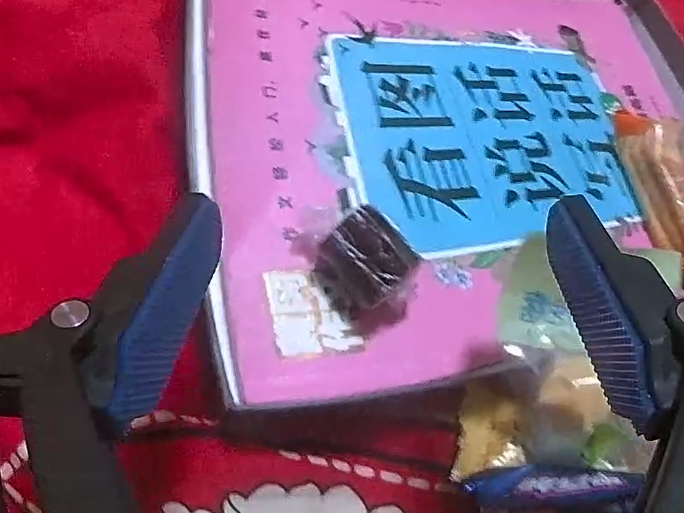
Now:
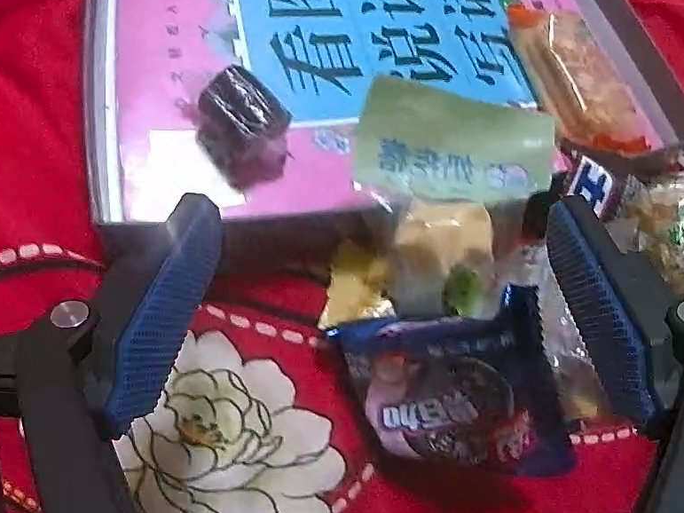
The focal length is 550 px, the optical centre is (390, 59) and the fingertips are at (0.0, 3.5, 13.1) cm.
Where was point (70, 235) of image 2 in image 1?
[180, 396]
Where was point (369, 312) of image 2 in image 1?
[499, 460]
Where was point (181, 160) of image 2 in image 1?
[298, 306]
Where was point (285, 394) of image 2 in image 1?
out of view
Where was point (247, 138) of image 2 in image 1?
[382, 292]
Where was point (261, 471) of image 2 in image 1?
out of view
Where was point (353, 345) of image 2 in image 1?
[492, 500]
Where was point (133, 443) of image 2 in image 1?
out of view
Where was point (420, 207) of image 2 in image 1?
[562, 363]
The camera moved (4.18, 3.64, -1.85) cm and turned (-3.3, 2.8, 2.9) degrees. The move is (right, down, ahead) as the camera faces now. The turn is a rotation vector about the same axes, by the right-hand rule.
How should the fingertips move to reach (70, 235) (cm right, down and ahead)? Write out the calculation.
Same point in image 1: (180, 396)
Lens distortion: too large to triangulate
Estimated depth ~ 15.4 cm
Right of the camera ~ -10.7 cm
Down from the camera ~ 5.9 cm
From the fingertips = (right, down, depth) - fingertips = (-10.7, 5.9, 15.4) - (0.0, 3.5, 13.1) = (-10.7, 2.4, 2.3) cm
Between the fingers? no
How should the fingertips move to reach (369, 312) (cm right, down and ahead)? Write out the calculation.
Same point in image 1: (499, 460)
Lens distortion: too large to triangulate
Estimated depth ~ 16.8 cm
Right of the camera ~ -0.7 cm
Down from the camera ~ 8.4 cm
From the fingertips = (right, down, depth) - fingertips = (-0.7, 8.4, 16.8) - (0.0, 3.5, 13.1) = (-0.7, 4.9, 3.7) cm
Between the fingers? no
